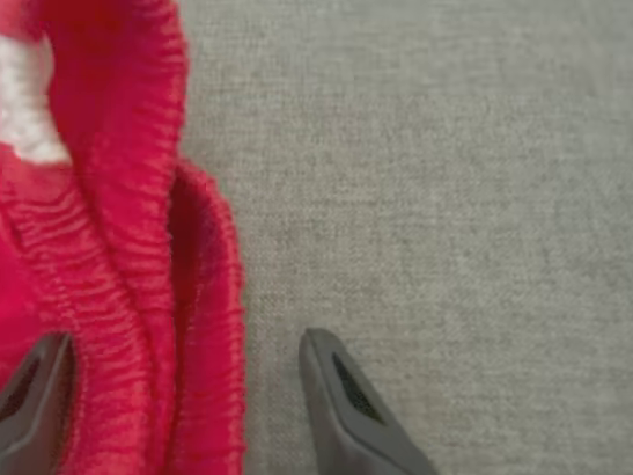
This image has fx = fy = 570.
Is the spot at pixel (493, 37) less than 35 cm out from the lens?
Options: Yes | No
Yes
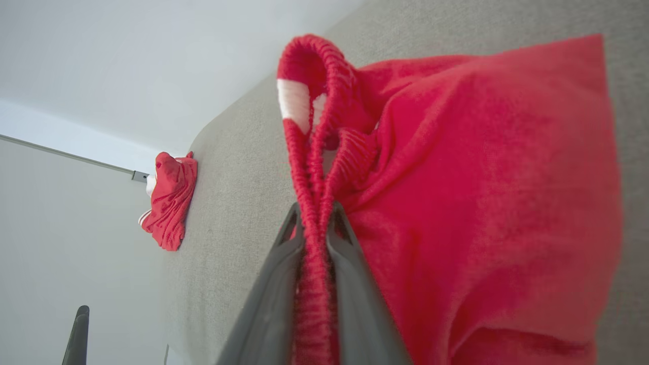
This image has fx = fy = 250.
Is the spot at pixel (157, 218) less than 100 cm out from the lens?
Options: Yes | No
Yes
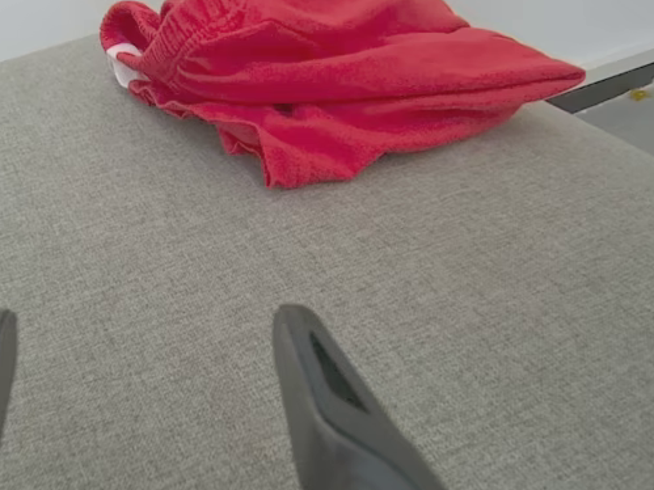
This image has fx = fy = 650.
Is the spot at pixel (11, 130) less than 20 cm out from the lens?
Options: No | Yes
No
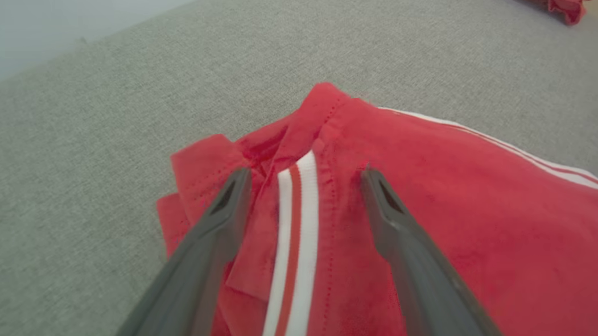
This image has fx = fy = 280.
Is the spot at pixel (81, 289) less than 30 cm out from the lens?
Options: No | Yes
Yes
